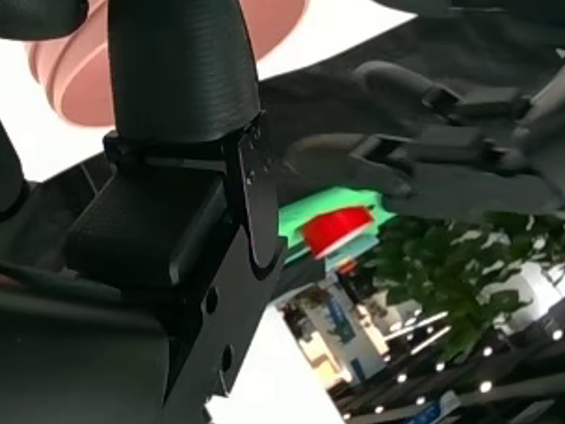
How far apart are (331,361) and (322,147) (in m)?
5.495

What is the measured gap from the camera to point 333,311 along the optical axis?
5.661 meters

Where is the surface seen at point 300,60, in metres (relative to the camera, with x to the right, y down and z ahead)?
(0.017, -0.148, 0.713)

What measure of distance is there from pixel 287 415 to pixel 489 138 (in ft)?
6.487

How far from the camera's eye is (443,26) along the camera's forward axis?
1068 millimetres

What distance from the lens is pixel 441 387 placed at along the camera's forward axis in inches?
235.53

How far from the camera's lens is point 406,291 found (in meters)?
4.375

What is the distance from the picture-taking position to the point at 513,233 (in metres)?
4.408

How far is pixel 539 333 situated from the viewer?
584.9 centimetres

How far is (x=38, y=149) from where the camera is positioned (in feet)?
1.730

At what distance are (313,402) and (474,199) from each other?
1982mm

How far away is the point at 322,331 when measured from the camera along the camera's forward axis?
5.667m

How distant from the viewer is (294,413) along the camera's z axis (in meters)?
2.168

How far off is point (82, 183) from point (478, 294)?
357.8 centimetres

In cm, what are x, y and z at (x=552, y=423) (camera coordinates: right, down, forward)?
(186.3, 145.7, 553.3)

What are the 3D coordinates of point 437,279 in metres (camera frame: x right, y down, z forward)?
(0.840, 0.364, 4.233)
